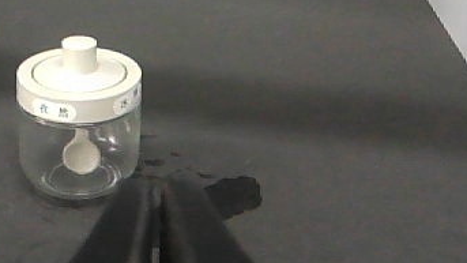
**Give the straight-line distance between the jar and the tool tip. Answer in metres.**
about 0.293 m

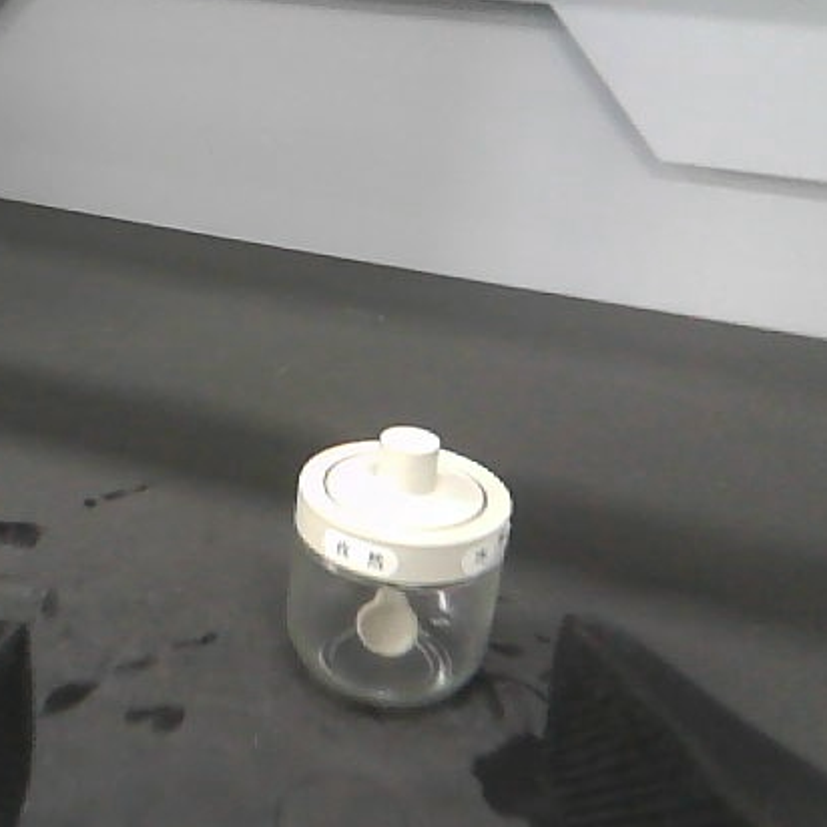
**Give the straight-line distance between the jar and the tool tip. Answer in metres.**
about 0.237 m

